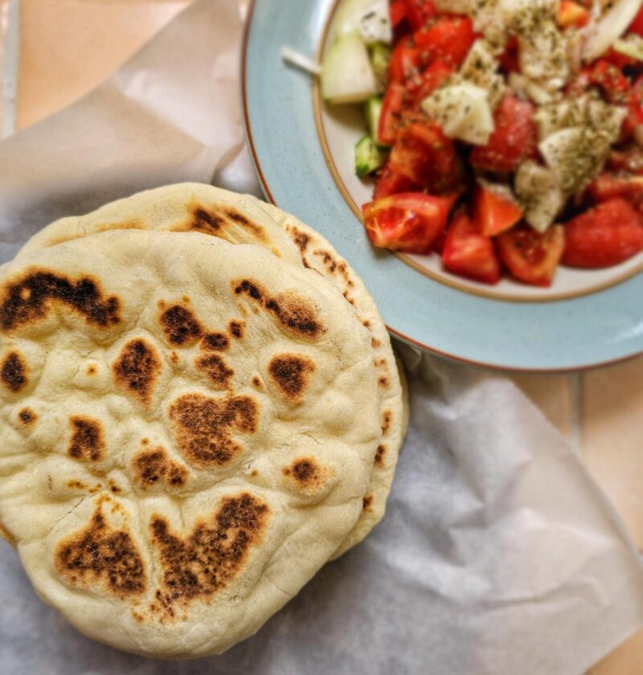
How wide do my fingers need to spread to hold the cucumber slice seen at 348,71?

Around 2.5 cm

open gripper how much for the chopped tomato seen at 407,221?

Around 2.9 cm

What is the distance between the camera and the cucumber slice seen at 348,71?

Around 45.9 cm

